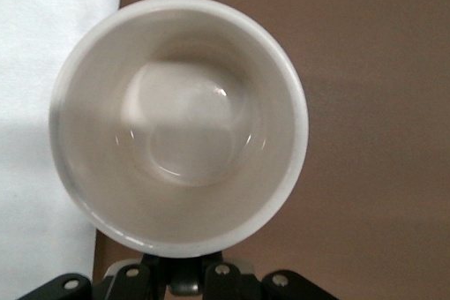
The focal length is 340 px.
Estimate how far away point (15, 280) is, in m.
0.242
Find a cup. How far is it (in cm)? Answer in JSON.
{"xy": [180, 117], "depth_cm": 20.7}
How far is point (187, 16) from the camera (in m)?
0.133
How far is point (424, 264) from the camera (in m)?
0.243
